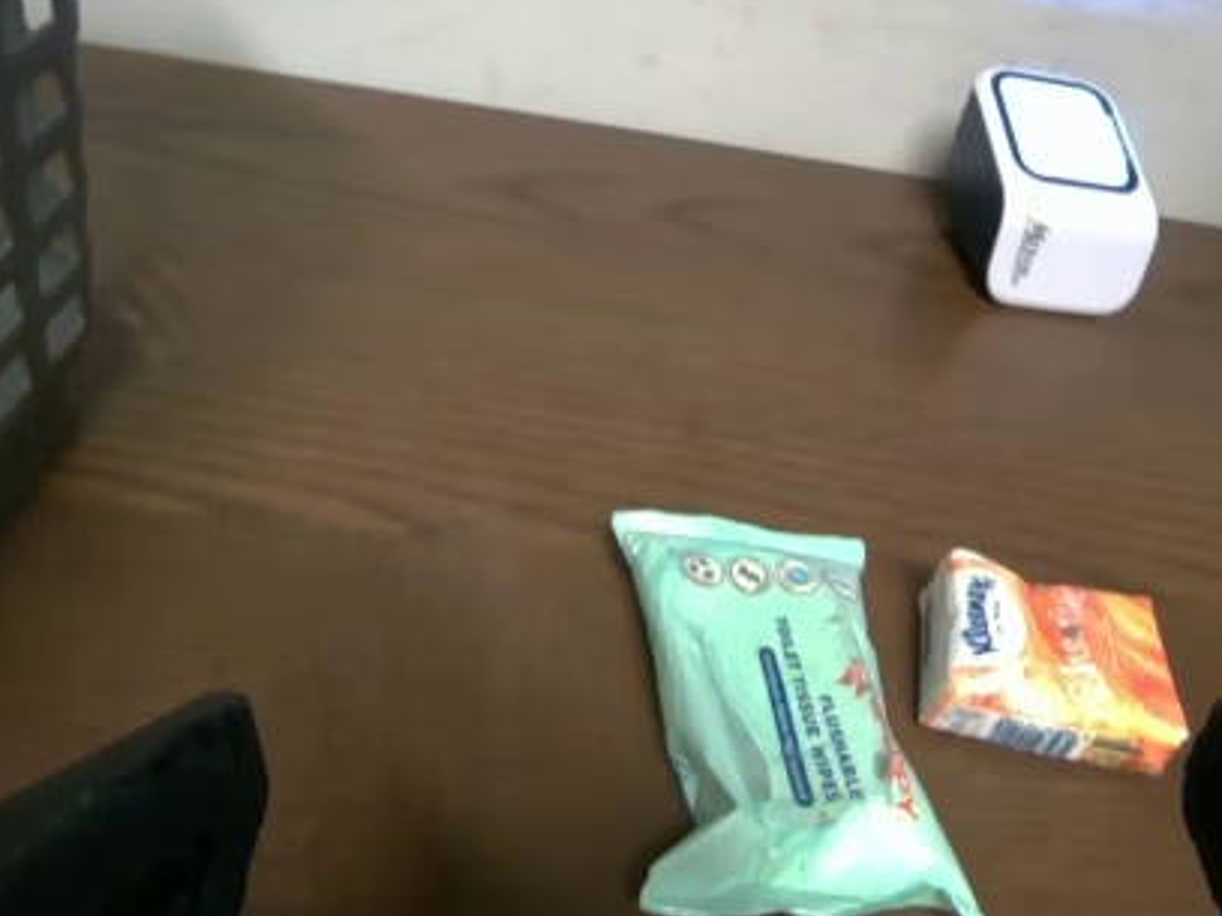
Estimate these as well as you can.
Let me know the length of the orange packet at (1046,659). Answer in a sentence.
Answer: Judging from the image, the orange packet at (1046,659) is about 0.077 metres long.
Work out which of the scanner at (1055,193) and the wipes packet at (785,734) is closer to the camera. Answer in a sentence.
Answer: Of the scanner at (1055,193) and the wipes packet at (785,734), nearest the camera position is the wipes packet.
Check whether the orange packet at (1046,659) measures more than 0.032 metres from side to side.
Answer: yes
